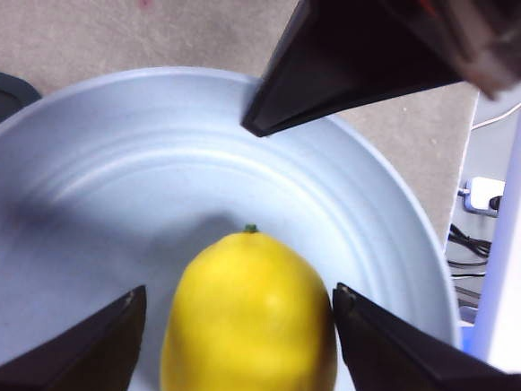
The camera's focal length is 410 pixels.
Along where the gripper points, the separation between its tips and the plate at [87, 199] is 2 inches.
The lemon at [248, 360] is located 1 inch from the end effector's fingertips.
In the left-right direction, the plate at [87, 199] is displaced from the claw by 3 inches to the left.
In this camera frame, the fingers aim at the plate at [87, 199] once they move up.
